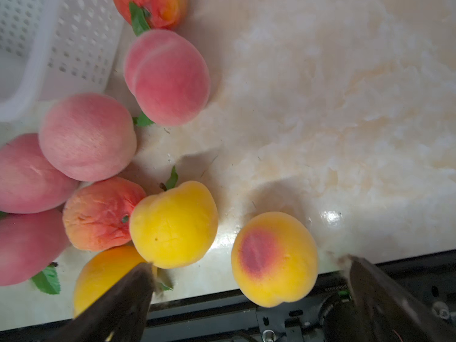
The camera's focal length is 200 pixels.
> The large yellow peach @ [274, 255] is fixed in place; which horizontal direction should the white basket @ [44, 28] be shifted to reach it?
Right.
> With respect to the picture, does the white basket @ [44, 28] head down or up to reach the large yellow peach?
Down.
> Is the large yellow peach less than 14 cm wide? True or false?
True.
